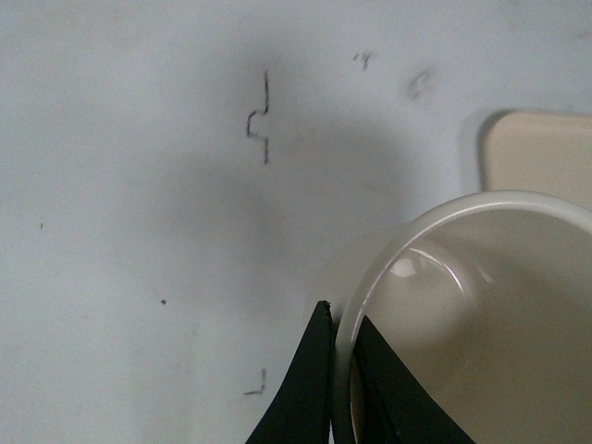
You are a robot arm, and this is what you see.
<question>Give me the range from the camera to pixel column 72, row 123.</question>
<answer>Looking through the camera, pixel column 72, row 123 is about 24.3 centimetres away.</answer>
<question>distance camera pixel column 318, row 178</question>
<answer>From the lens, pixel column 318, row 178 is about 25.8 centimetres away.</answer>
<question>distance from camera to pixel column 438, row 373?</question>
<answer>The depth of pixel column 438, row 373 is 16.2 centimetres.</answer>
